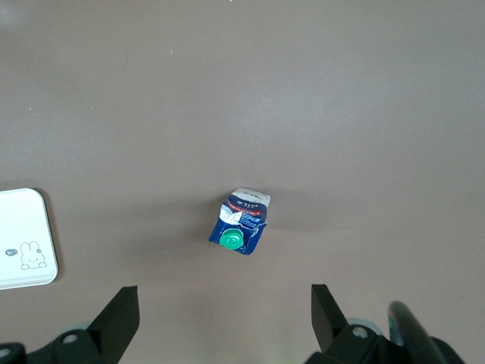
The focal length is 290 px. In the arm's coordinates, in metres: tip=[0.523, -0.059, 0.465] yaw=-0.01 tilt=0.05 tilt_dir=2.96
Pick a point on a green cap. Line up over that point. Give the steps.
Green cap: pixel (231, 240)
Spot straight below the gripper: (247, 190)
Gap right in the picture ≈ -0.019 m
Gap up in the picture ≈ -0.054 m
Picture right, in the arm's axes = (cos(yaw), sin(yaw)) = (cos(-0.01), sin(-0.01)) = (1.000, -0.010)
Picture up, in the arm's axes = (-sin(yaw), cos(yaw)) = (0.010, 1.000)
Move = gap right × picture right + gap up × picture up = -0.019 × (1.000, -0.010) + (-0.054) × (0.010, 1.000) = (-0.020, -0.054) m
Target = tip + move = (0.523, -0.059) + (-0.020, -0.054) = (0.503, -0.113) m
Length of the move = √((-0.020)² + (-0.054)²) = 0.058 m
Lined up before the move (within 0.02 m)? 0.058 ≥ 0.02, so no
